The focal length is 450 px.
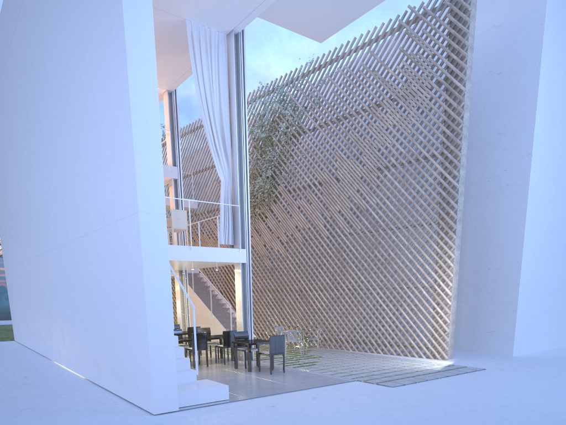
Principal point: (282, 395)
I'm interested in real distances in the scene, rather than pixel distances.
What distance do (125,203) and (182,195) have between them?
13.7 ft

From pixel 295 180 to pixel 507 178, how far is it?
3.03m

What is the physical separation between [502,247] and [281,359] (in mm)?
3265

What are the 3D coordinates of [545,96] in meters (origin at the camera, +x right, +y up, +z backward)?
(3.18, 3.62, -5.51)

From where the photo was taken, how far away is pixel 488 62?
5810mm

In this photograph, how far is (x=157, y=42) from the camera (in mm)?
5317

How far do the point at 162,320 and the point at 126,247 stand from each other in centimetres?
60

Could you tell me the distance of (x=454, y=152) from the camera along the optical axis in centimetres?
533

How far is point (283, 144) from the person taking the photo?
7.17 meters

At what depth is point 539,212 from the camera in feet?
19.3

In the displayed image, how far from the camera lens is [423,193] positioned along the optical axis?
5623 millimetres

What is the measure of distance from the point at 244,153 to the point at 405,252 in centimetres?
236

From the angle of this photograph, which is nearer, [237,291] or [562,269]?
[237,291]

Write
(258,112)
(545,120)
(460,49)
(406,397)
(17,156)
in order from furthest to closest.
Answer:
(258,112) → (17,156) → (545,120) → (460,49) → (406,397)

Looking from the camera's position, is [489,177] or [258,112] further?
[258,112]

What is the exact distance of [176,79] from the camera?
625 centimetres

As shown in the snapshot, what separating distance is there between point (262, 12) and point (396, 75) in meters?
1.75

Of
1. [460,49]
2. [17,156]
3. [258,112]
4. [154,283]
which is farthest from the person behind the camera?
[258,112]

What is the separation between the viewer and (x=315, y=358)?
6.07m

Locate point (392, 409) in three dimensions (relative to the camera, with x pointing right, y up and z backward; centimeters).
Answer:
(81, -10, -339)

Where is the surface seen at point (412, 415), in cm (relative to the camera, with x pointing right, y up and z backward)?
(91, -14, -320)

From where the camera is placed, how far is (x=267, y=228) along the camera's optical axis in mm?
7758
